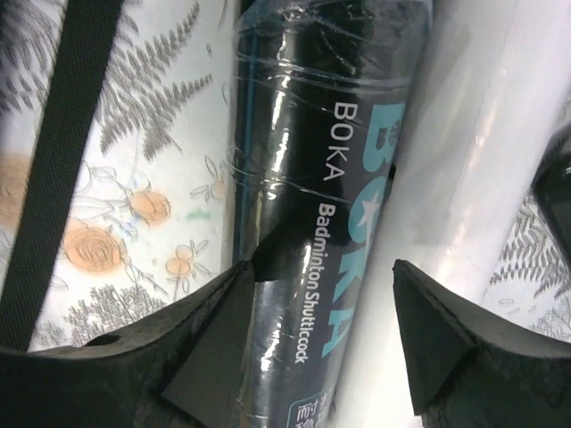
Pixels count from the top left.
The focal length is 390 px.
> After a vertical flip of this frame, where would the white tube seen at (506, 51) appear: right or left?
(A) right
(B) left
(A) right
> If you had to point to where the white tube isn't, would you point right or left of centre?
(A) right
(B) left
(B) left
